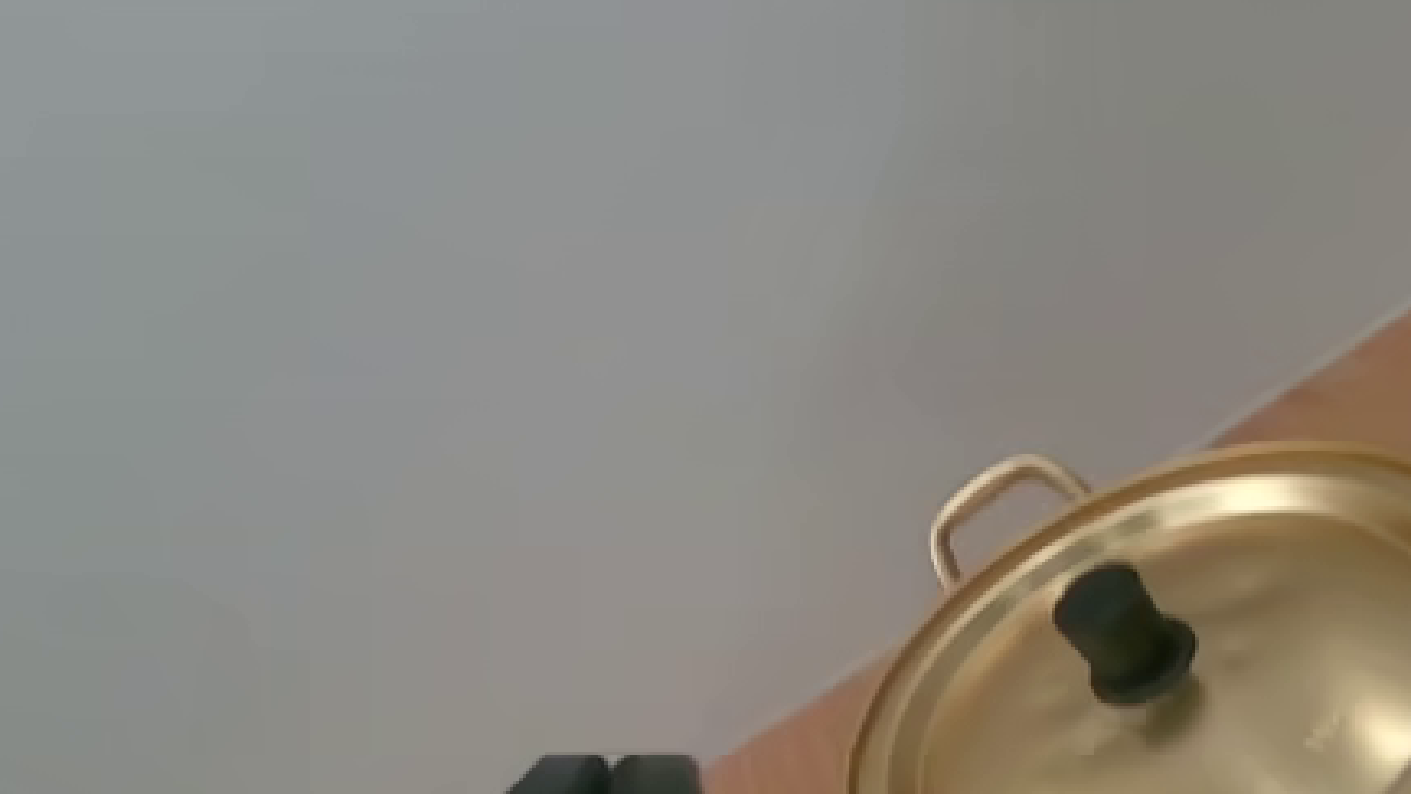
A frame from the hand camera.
Prompt: Where would you grab the round black knob, its right or left side, to pull it in toward the middle of the image?
Response: left

Prompt: Sliding the camera sideways to get the round black knob out of the shot quickest, which way should it move, right or left?
Response: left

